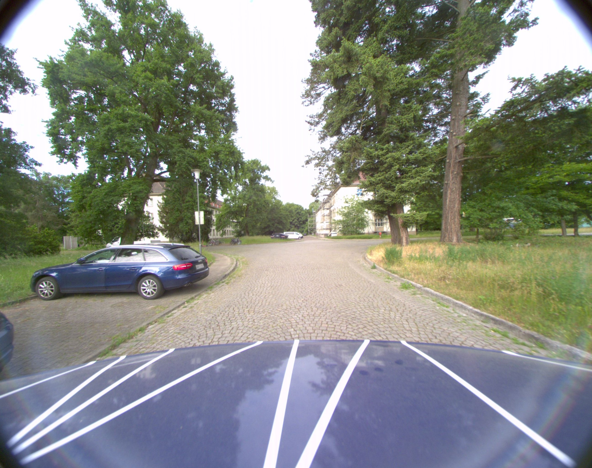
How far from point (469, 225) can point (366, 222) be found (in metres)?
28.9

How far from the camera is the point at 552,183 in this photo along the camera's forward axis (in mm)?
15924

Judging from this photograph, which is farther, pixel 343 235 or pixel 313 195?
pixel 343 235

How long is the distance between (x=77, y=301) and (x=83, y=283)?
0.97 metres

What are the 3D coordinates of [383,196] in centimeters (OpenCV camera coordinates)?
(507, -234, 1220)

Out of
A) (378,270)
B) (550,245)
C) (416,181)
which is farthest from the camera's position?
(550,245)

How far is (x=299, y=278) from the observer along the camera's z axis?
7.86m

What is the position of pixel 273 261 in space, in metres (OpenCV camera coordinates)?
(-1.42, 1.53, 12.56)

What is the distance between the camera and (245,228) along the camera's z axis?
2664 inches

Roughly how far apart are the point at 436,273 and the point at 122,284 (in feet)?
29.2

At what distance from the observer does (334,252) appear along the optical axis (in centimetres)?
1717

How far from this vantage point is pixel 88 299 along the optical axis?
600cm

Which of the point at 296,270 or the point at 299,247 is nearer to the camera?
the point at 296,270

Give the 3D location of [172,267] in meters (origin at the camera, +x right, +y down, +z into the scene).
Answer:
(-3.29, 0.81, 5.49)

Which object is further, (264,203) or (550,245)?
(264,203)

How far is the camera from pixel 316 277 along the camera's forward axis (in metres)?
7.85

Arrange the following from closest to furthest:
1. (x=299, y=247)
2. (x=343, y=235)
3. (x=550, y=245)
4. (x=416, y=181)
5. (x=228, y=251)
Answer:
(x=416, y=181) < (x=550, y=245) < (x=228, y=251) < (x=299, y=247) < (x=343, y=235)

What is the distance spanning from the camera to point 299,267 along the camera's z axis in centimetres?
1023

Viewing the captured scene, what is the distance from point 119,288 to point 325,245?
21.1m

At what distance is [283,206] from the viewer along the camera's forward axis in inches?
3092

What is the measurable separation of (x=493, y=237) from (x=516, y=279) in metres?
13.0

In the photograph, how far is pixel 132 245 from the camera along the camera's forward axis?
68.6 feet

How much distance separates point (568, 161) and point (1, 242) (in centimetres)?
4686
